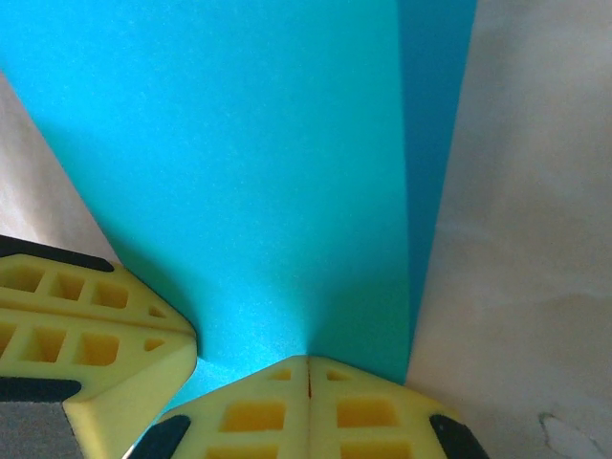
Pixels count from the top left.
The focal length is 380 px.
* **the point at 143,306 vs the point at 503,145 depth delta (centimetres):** 6.3
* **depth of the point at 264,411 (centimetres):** 7.2
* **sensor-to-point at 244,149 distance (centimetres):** 8.1
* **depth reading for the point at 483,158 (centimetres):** 5.4
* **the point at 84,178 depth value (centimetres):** 12.6
